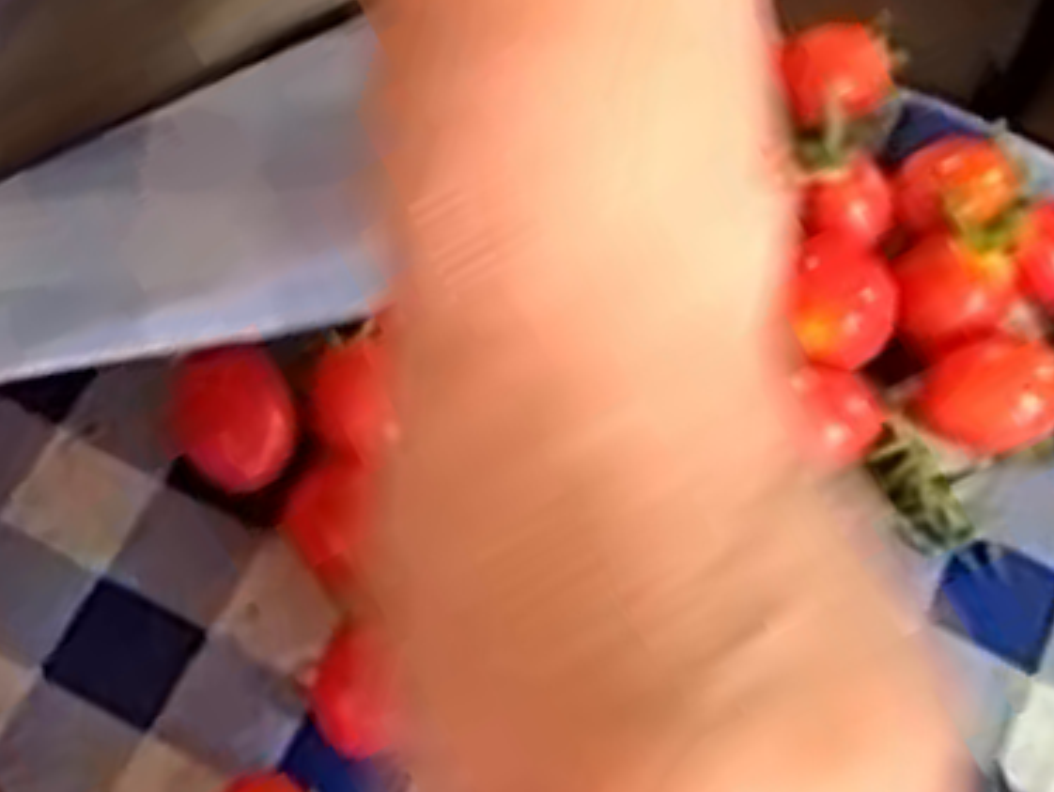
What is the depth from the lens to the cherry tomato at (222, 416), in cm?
42.2
